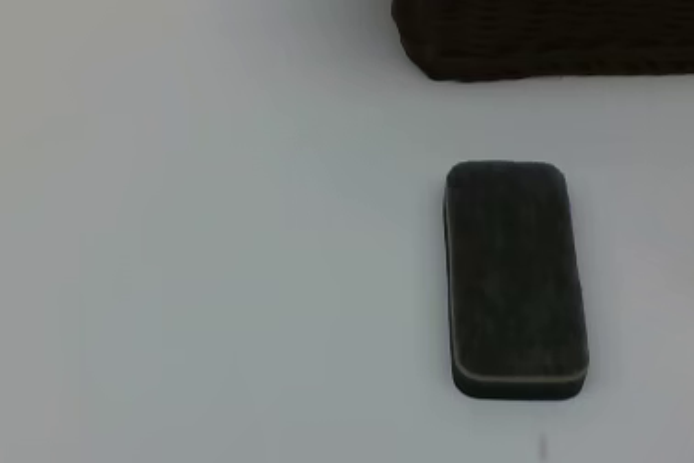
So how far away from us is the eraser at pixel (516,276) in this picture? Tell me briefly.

Close to 43.9 centimeters.

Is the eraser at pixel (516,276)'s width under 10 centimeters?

Yes.

